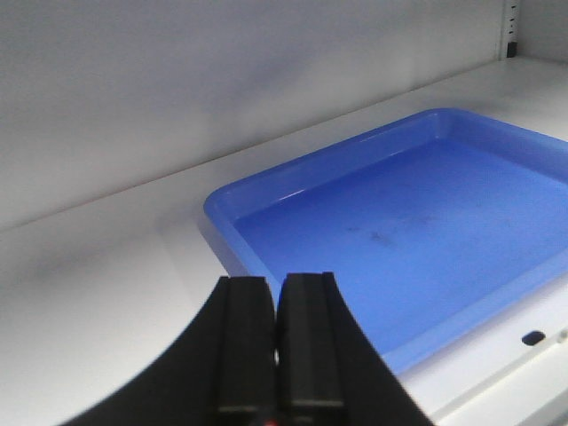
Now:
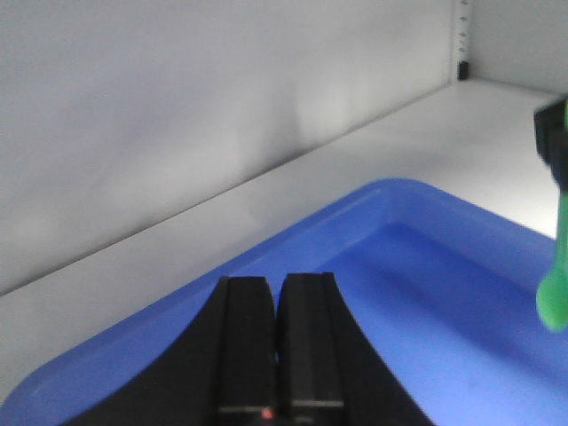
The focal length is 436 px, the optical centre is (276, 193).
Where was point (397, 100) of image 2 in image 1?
[455, 69]
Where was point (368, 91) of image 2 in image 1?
[432, 60]
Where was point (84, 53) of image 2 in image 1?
[245, 17]
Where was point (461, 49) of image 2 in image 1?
[510, 32]
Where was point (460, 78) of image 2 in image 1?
[508, 55]
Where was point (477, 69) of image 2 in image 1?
[526, 48]
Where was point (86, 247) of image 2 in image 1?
[228, 150]
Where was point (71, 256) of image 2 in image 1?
[219, 155]
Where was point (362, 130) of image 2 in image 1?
[425, 89]
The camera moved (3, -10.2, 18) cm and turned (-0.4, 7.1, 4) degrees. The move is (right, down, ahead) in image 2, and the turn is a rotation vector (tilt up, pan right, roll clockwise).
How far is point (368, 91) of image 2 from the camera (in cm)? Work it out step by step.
Same point in image 1: (432, 60)
Lens distortion: small
With the camera's turn undone = (432, 60) rotated by (0.4, -7.1, -4) degrees = (364, 53)
Disparity in y = 53 - 91 = -38 px
Pixels from centre = 53 - 193 = -140 px
Depth = (focal length * move down - pixels from centre * move ahead) / disparity = (436 * (-10.2) - (-140) * 18) / (-38) = (-4447.2 - (-2520)) / (-38) = -1927.2 / (-38) = 50.7 cm
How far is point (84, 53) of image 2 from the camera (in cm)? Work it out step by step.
Same point in image 1: (245, 17)
Lens distortion: small
With the camera's turn undone = (245, 17) rotated by (0.4, -7.1, -4) degrees = (177, 15)
Disparity in x = 177 - 84 = 93 px
Pixels from centre = 177 - 276 = -99 px
Depth = (focal length * move right - pixels from centre * move ahead) / disparity = (436 * 3 - (-99) * 18) / 93 = (1308 - (-1782)) / 93 = 3090 / 93 = 33.2 cm
